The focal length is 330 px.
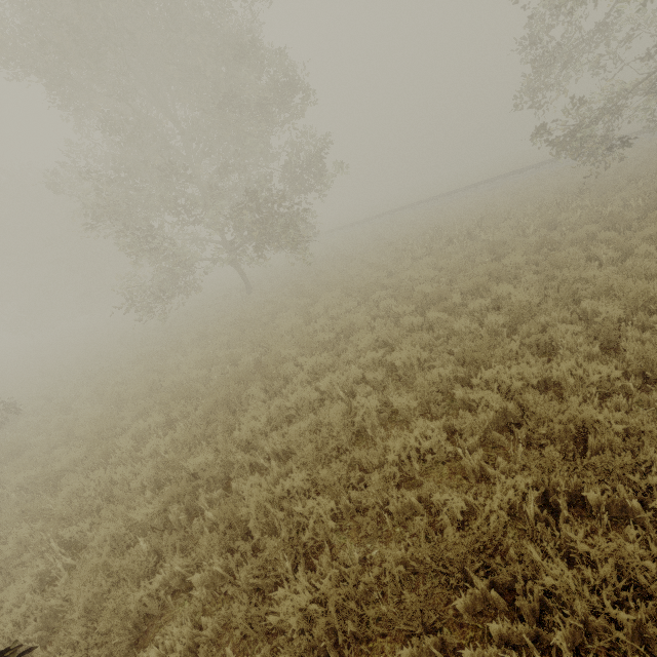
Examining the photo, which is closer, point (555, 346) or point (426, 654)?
point (426, 654)

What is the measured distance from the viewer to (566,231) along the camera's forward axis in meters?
10.7

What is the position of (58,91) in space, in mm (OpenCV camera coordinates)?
(-11206, -9803, 13609)

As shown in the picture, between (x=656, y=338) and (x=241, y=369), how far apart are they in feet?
28.1

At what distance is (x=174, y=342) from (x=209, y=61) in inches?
508

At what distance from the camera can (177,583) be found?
4.20m

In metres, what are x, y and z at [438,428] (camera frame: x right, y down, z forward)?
(1.68, 1.52, 5.00)

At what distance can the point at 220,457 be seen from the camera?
5.75 meters

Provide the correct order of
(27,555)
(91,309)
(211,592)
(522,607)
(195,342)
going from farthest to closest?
(91,309) → (195,342) → (27,555) → (211,592) → (522,607)

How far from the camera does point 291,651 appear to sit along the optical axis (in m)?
3.16

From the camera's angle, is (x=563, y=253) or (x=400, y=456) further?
(x=563, y=253)

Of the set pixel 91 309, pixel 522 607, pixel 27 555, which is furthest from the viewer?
pixel 91 309

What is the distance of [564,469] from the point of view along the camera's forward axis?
3.62 metres

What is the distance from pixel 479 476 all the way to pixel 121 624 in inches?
181

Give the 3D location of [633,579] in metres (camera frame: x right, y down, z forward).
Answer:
(2.59, 2.13, 2.78)

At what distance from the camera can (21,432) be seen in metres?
10.6

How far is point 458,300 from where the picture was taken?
8.43m

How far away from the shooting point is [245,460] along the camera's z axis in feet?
18.2

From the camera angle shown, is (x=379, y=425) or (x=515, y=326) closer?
(x=379, y=425)

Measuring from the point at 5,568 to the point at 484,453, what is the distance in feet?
26.0

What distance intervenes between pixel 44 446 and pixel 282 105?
16.2 meters

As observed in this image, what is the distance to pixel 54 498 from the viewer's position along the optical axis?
21.4 feet
